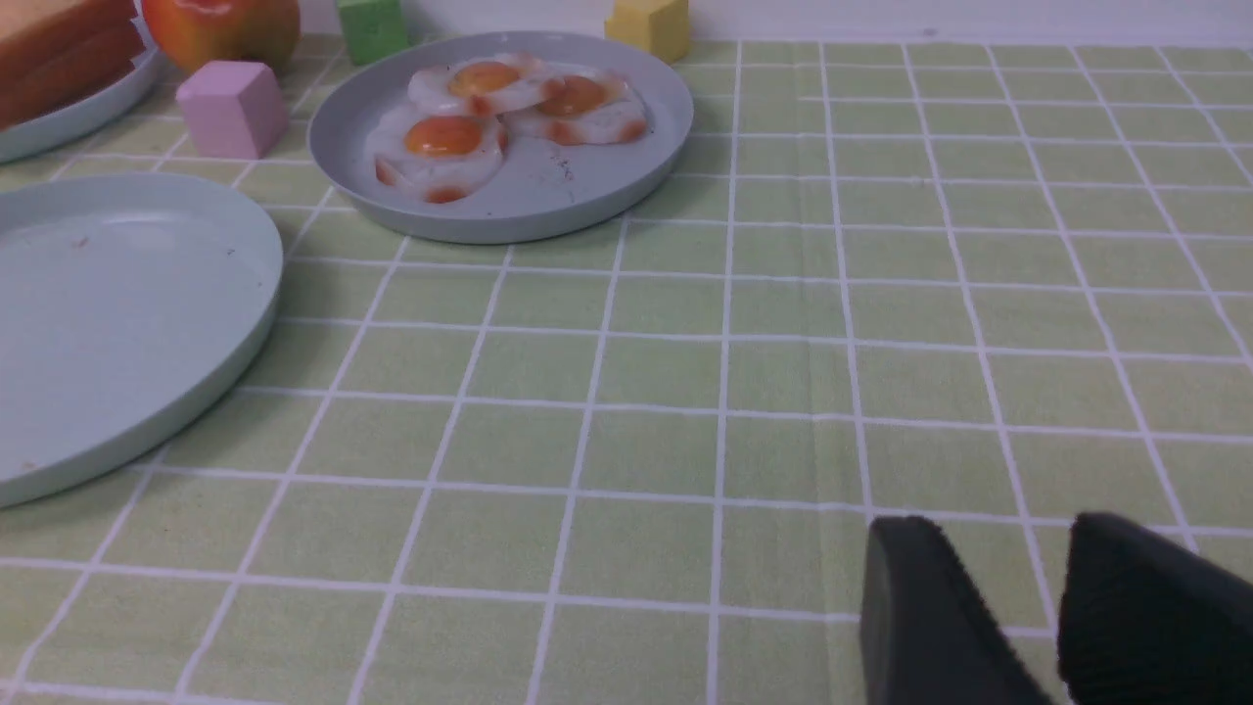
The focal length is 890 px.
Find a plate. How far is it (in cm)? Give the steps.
Position in the image: (559, 189)
Edges: (312, 156), (692, 119)
Span in pixels = sqrt((692 - 312)**2 + (156 - 119)**2) = 382 px
True span ~ 18.2 cm
Distance from the camera = focal length * true span / span in pixels = 890 * 18.2 / 382 = 42.4 cm
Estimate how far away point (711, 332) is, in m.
0.344
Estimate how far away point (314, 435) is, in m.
0.314
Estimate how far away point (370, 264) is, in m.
0.384
